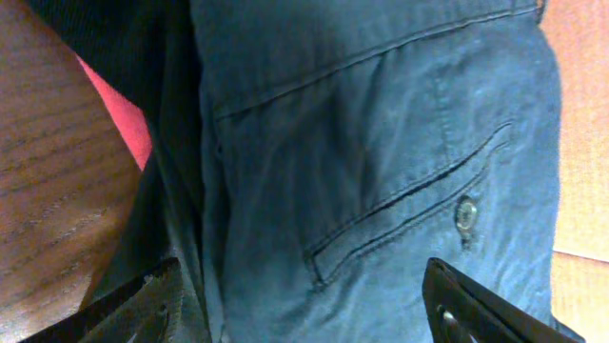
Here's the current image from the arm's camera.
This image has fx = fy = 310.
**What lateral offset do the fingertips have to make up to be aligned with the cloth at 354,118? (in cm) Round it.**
Maybe 2 cm to the right.

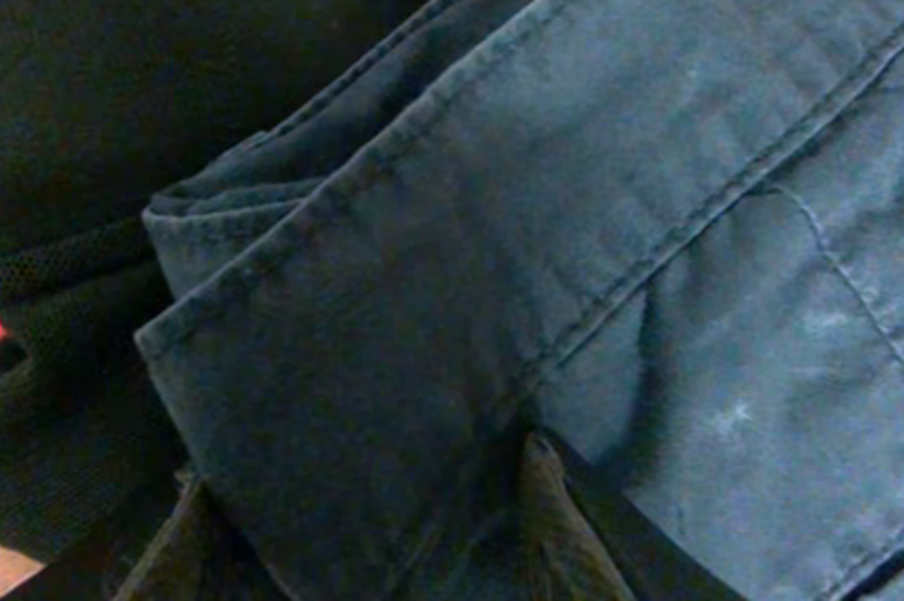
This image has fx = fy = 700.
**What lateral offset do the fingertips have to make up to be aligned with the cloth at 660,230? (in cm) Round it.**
Maybe 4 cm to the right.

